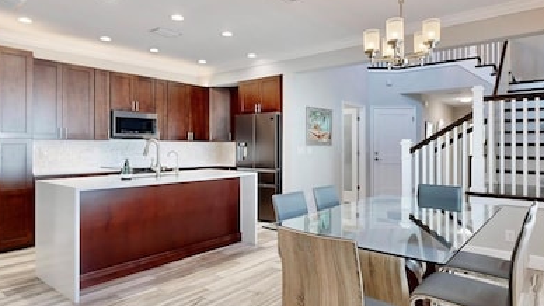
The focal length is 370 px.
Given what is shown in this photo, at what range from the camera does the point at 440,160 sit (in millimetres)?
4640

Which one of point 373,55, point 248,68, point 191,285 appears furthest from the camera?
point 248,68

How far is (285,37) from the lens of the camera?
4.64 metres

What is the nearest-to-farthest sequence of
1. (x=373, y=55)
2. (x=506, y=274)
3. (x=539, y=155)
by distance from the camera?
(x=506, y=274), (x=373, y=55), (x=539, y=155)

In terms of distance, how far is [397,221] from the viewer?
2.63 meters

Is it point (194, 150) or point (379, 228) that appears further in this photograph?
point (194, 150)

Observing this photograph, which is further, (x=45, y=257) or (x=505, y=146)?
(x=505, y=146)

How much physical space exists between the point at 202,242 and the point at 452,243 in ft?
9.29

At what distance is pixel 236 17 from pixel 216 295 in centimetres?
278

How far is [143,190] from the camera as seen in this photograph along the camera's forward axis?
11.7ft

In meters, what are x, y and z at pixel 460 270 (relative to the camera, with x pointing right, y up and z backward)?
(1.17, -0.73, -2.29)

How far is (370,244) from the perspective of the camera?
202 cm

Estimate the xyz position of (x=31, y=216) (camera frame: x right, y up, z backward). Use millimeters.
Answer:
(-2883, -760, -4425)

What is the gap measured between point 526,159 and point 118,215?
13.8 ft

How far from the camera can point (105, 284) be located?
10.6ft

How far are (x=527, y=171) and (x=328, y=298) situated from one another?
3.48 metres

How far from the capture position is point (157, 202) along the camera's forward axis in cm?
368

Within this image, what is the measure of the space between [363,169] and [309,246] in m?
6.39

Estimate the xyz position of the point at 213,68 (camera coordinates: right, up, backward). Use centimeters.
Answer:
(-103, 151, -645)

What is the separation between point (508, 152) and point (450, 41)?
1718 millimetres

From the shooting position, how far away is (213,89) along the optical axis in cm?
665

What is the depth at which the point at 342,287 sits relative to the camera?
1.60 meters

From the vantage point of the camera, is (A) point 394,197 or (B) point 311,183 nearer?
(A) point 394,197
